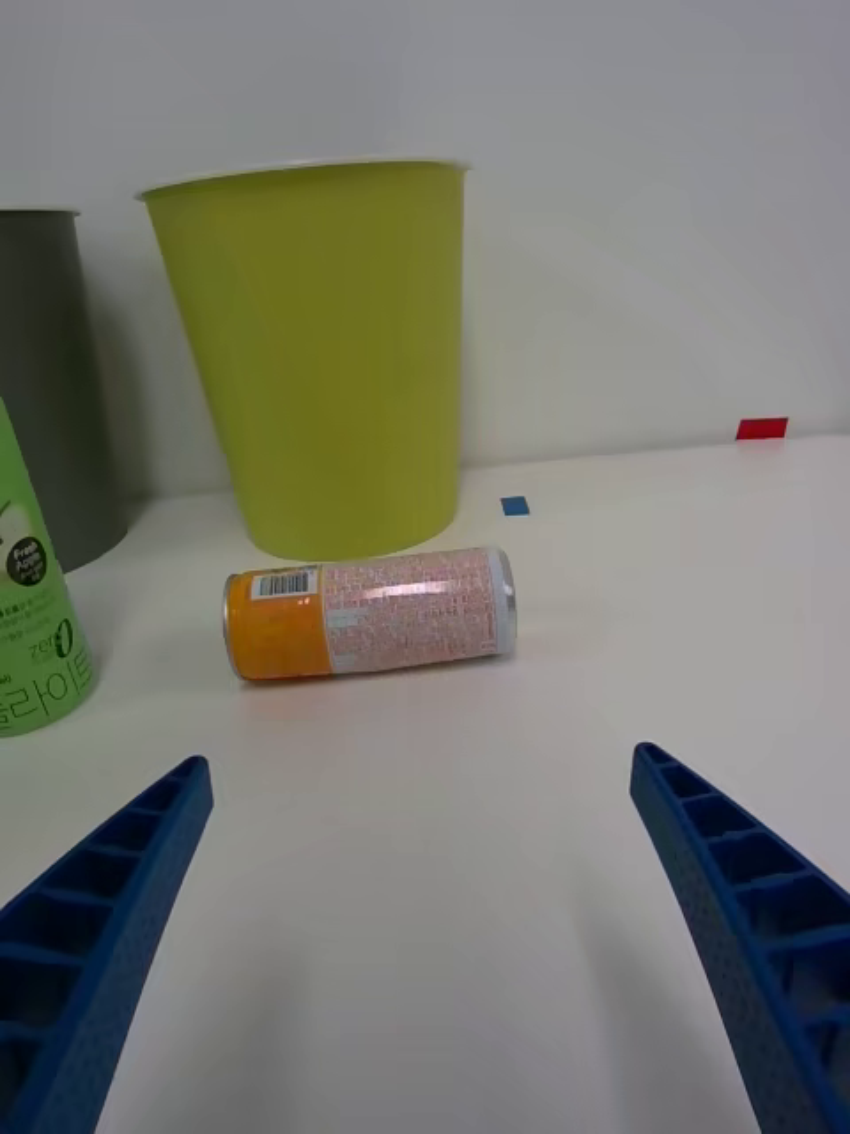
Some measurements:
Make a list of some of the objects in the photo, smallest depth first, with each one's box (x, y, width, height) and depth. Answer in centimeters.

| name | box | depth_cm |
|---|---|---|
| orange and pink can | [223, 548, 294, 132] | 31.5 |
| yellow-green trash bin | [140, 159, 326, 401] | 38.0 |
| dark gray trash bin | [0, 209, 126, 362] | 44.0 |

